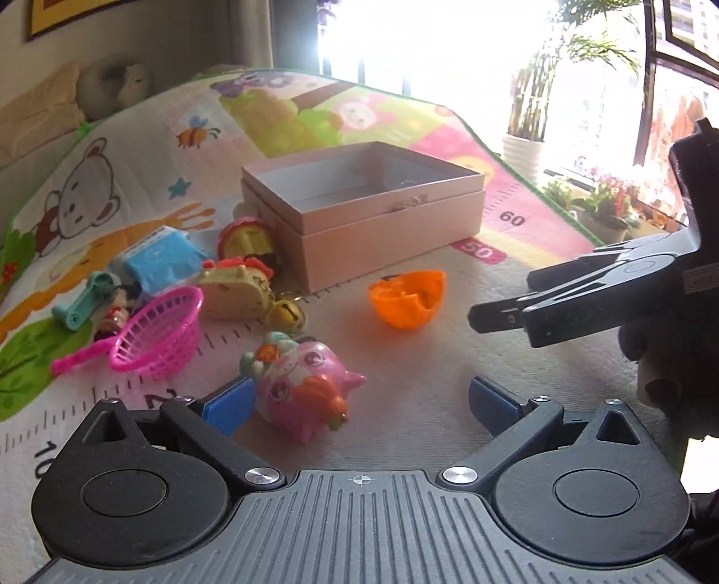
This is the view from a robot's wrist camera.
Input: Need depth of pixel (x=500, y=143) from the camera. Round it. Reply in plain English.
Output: It's roughly 1.7m from the lens.
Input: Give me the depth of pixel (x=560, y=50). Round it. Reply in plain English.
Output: That's 1.2m.
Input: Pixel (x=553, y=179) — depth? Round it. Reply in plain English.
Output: Maybe 1.6m.
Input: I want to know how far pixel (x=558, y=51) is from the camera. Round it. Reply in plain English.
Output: 1.2m, roughly.
